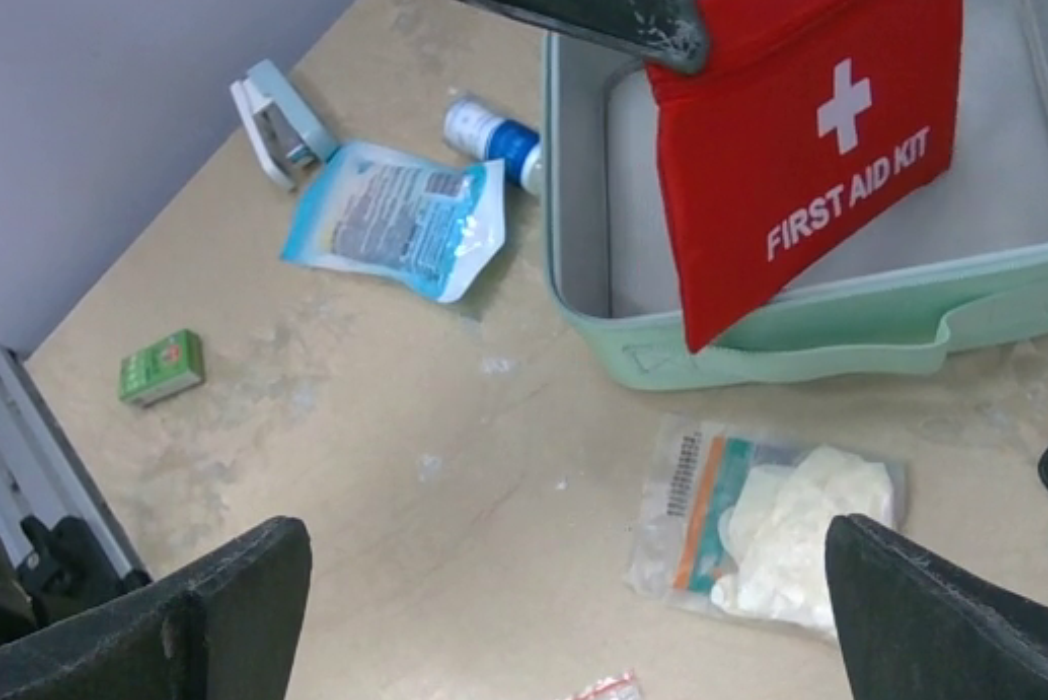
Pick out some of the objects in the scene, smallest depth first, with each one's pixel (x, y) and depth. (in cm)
1. white blue bottle: [471, 126]; 53.9 cm
2. blue white packet: [430, 228]; 54.0 cm
3. small green box: [175, 364]; 58.6 cm
4. white plastic clip: [286, 136]; 60.9 cm

